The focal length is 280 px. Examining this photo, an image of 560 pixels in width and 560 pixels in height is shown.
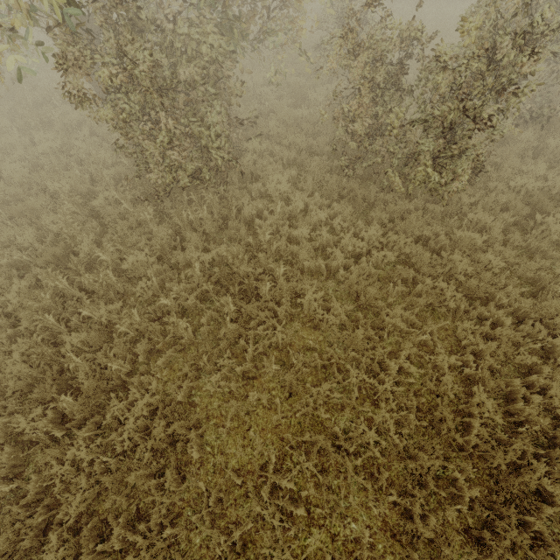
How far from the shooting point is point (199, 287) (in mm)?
6059

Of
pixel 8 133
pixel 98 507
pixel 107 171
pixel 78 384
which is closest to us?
pixel 98 507

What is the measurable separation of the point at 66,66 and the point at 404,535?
7.80 m

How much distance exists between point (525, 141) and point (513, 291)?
16.4ft

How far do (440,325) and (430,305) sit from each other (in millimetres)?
632

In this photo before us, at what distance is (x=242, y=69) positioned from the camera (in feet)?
25.3

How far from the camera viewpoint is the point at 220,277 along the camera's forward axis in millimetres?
5645

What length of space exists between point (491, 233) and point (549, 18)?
5251 millimetres

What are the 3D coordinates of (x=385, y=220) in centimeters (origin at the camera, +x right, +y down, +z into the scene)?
(243, -138, 645)

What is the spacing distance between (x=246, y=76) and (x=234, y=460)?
1165 centimetres

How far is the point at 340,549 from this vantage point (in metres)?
3.79

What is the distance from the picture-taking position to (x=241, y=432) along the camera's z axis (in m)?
4.57

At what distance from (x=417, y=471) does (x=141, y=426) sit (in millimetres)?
4327

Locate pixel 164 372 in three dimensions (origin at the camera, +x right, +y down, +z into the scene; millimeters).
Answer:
(-2084, 1672, 5070)

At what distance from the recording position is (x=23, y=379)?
188 inches

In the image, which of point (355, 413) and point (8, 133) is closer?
point (355, 413)

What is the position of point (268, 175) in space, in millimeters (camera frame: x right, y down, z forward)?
(-332, -2936, 7863)

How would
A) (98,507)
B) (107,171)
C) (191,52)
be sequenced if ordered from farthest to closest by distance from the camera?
(107,171)
(191,52)
(98,507)

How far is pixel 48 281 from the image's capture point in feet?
17.8

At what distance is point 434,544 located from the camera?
376 cm

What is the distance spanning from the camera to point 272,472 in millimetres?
4266

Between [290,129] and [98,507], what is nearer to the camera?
[98,507]

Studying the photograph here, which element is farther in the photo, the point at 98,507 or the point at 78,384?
the point at 78,384
